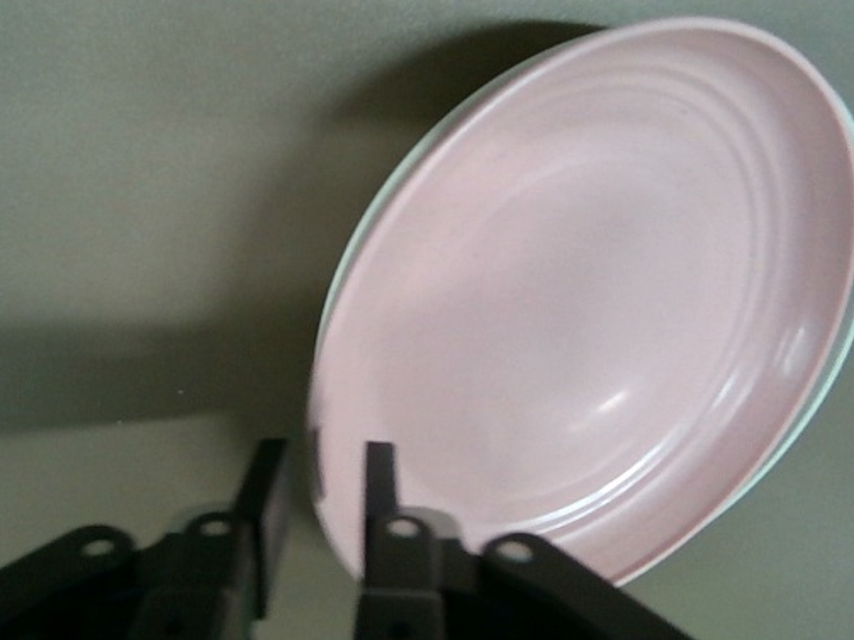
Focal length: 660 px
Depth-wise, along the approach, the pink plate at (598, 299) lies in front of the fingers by 4.7 centimeters.
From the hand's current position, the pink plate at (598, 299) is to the right.
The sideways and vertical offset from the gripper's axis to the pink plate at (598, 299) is 8.3 centimeters right and 4.4 centimeters up.
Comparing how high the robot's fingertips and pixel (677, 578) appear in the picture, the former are higher.
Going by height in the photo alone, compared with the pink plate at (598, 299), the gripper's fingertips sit lower.
